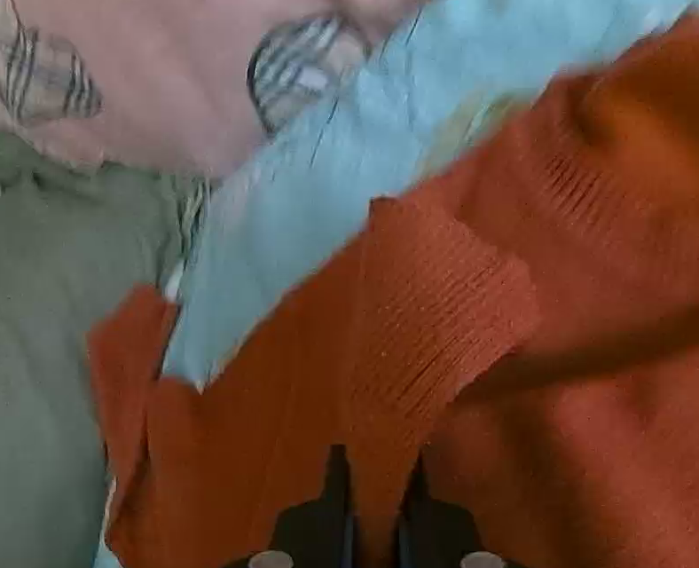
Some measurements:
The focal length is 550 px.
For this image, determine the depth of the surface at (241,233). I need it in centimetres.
40.5 centimetres
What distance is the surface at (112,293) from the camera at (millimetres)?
483 millimetres
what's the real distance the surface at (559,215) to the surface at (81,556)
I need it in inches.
18.8 inches
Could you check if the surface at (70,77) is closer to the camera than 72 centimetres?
yes
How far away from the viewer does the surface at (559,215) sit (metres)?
0.158 metres
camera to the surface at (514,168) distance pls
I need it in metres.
0.178 metres
